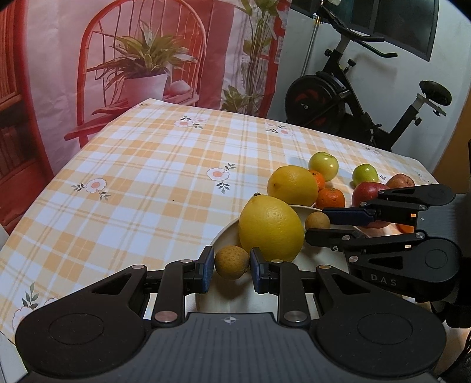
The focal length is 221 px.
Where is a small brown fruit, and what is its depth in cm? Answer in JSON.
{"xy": [231, 262], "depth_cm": 14.7}
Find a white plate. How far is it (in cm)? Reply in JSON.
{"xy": [262, 300], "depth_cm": 16.9}
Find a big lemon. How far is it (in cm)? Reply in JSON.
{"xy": [271, 227], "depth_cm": 16.7}
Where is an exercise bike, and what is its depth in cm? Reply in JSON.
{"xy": [353, 97], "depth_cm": 108.2}
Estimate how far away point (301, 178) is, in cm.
23.5
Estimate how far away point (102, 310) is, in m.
0.055
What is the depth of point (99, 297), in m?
0.061
